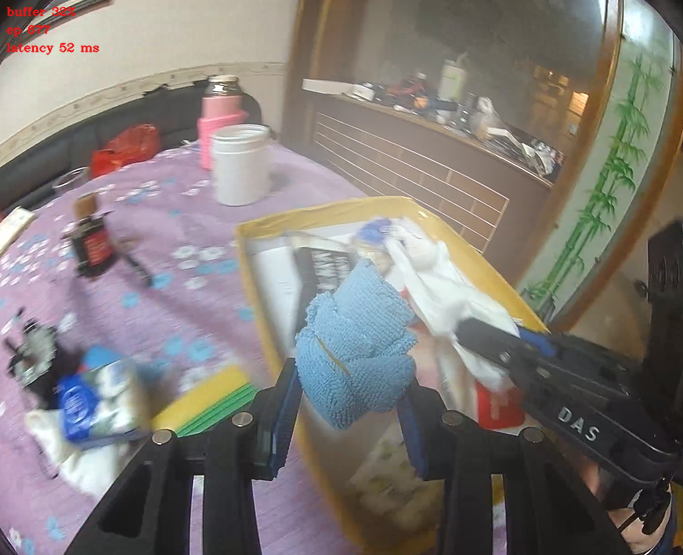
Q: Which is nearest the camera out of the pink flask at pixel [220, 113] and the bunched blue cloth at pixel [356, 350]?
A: the bunched blue cloth
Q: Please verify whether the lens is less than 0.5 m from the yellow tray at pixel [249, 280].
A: yes
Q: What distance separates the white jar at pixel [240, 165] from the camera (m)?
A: approx. 0.338 m
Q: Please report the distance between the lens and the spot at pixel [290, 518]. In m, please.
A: approx. 0.126 m
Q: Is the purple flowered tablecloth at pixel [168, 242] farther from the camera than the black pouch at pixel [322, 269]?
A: yes
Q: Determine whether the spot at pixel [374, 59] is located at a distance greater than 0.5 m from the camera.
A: yes
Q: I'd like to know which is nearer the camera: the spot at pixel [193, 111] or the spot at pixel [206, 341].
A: the spot at pixel [206, 341]
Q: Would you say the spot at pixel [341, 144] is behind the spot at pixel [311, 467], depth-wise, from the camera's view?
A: yes
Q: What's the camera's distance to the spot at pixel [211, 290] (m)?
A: approx. 0.258 m
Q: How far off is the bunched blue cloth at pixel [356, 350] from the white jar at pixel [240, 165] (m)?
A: approx. 0.334 m
